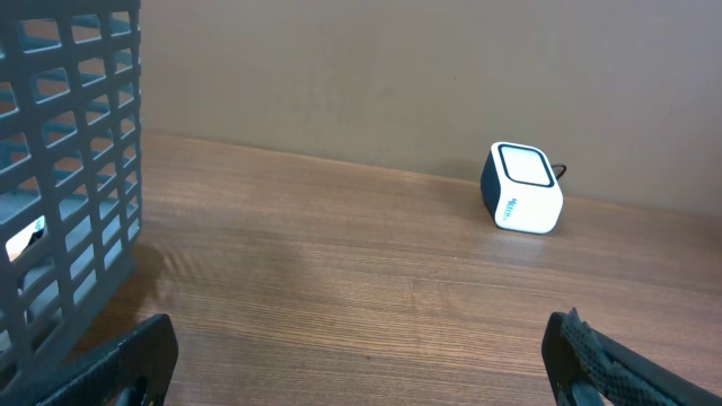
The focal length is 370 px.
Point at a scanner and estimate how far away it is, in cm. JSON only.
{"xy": [521, 187], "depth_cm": 49.1}
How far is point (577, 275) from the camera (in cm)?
44.2
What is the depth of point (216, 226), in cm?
41.4
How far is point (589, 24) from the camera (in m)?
0.531
